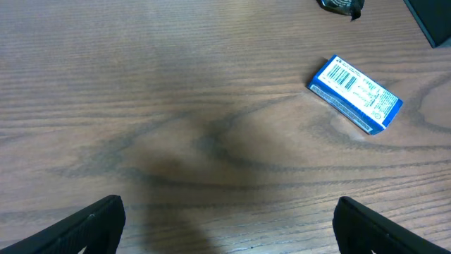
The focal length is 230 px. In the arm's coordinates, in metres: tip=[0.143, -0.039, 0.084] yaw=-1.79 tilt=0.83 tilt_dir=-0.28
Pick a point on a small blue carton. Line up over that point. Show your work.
Small blue carton: at (356, 94)
Going straight down, the gripper lands at: (218, 212)
Gap right in the image ≈ 0.121 m
Gap up in the image ≈ 0.099 m
Image right, in the arm's axes = (cos(yaw), sin(yaw)) = (cos(-1.79), sin(-1.79)) = (-0.217, -0.976)
Image up, in the arm's axes = (-sin(yaw), cos(yaw)) = (0.976, -0.217)
Move = gap right × image right + gap up × image up = 0.121 × (-0.217, -0.976) + 0.099 × (0.976, -0.217) = (0.070, -0.140) m
Goal = tip + move = (0.143, -0.039) + (0.070, -0.140) = (0.213, -0.179) m
Length of the move = √(0.070² + (-0.140)²) = 0.157 m
Lined up to begin with (within 0.02 m)? 0.157 ≥ 0.02, so no
